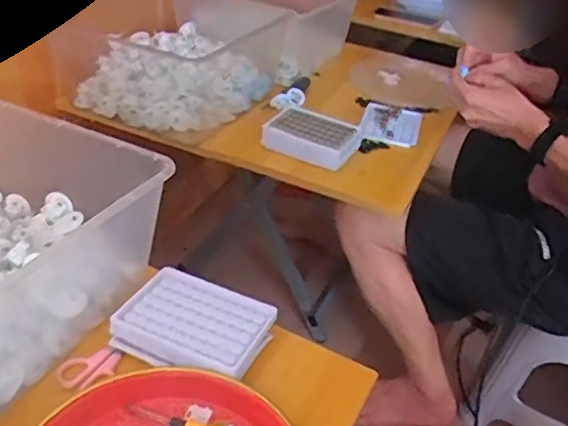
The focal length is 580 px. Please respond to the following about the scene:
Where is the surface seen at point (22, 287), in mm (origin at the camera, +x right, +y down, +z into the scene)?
(-234, 67, 522)

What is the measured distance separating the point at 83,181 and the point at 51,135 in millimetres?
58

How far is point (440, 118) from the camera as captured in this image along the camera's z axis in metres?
0.979

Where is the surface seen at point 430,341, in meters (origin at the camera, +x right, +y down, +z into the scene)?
(0.256, 0.224, 1.017)

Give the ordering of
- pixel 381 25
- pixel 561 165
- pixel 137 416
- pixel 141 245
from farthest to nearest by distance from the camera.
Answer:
pixel 381 25 > pixel 561 165 > pixel 141 245 > pixel 137 416

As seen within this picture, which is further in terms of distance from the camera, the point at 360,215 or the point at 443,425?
the point at 443,425

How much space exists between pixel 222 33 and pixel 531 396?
0.839m

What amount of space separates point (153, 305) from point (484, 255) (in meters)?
0.544

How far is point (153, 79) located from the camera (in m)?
0.924

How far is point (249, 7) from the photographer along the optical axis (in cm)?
97.5

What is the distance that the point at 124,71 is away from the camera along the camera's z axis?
0.928 meters

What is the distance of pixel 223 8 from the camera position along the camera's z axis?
3.248 feet

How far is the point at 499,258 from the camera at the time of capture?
2.897 feet

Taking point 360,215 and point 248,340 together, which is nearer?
point 248,340

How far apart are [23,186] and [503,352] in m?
0.809

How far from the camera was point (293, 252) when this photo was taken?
144.6 centimetres

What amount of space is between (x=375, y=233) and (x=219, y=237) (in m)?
0.499

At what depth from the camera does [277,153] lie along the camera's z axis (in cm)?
85.5

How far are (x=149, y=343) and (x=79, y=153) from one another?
217 millimetres

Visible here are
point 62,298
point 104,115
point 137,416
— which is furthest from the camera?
point 104,115

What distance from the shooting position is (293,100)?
100.0 centimetres

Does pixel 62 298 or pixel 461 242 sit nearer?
pixel 62 298

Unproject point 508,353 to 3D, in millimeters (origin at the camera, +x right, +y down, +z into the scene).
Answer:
(388, 243, 1008)
